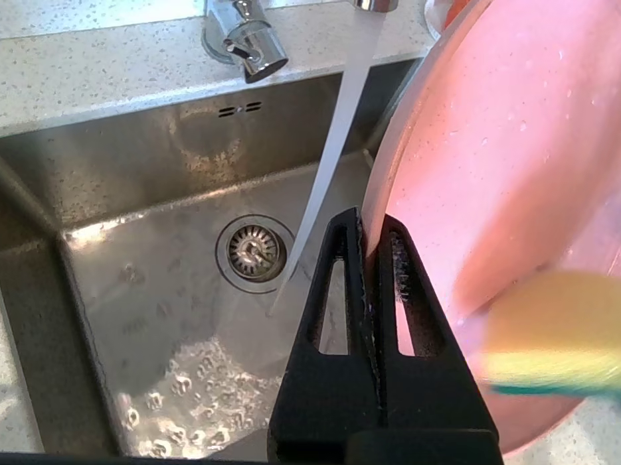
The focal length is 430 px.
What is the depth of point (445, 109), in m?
0.14
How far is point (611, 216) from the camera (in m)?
0.20
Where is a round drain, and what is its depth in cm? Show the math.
Pixel: (254, 239)
Edges: (240, 289), (262, 215)
Size in pixels = sqrt((262 - 240)^2 + (289 - 215)^2) = 77 px
True size ≈ 11.7 cm
Distance = focal length * true size / size in pixels = 430 * 11.7 / 77 = 65.3 cm
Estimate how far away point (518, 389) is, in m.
0.19
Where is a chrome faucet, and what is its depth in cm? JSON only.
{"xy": [240, 35], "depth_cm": 38.9}
